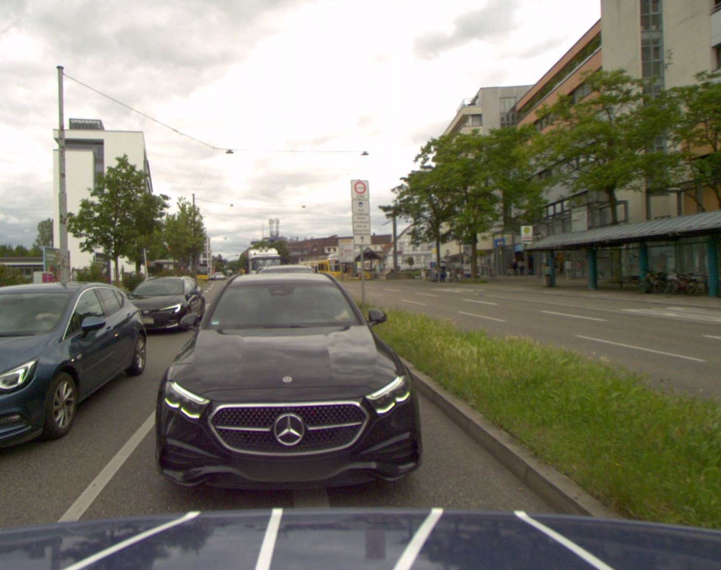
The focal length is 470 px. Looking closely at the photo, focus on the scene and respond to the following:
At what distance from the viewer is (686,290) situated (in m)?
23.7

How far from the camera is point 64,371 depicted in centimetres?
420

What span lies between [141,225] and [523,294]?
76.5 ft

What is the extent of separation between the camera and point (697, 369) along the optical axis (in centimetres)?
883

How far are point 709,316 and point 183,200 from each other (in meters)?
49.4

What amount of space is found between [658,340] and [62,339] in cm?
1264

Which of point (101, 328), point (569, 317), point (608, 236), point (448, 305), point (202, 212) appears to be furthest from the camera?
point (202, 212)

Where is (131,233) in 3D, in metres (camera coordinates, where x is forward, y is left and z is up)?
(25.37, 13.39, 2.99)

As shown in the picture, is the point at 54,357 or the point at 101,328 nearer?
the point at 54,357

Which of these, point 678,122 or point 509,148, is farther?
point 509,148

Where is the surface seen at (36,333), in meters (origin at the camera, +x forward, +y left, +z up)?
(4.62, 3.54, -0.53)

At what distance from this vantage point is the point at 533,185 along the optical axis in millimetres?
35284

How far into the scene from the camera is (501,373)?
19.4 feet

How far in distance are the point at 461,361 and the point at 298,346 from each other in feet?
9.25

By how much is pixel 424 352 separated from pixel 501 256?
189 feet

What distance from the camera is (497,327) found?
14.0m

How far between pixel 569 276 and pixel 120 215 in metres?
34.9

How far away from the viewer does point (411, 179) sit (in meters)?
45.4

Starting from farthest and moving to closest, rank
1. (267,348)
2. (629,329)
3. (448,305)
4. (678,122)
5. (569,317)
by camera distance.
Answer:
(678,122) > (448,305) > (569,317) > (629,329) > (267,348)

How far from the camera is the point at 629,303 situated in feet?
75.9

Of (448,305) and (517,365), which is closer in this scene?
(517,365)

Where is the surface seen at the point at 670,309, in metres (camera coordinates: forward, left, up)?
(20.04, -11.20, -0.88)

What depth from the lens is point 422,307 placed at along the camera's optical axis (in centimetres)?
1984
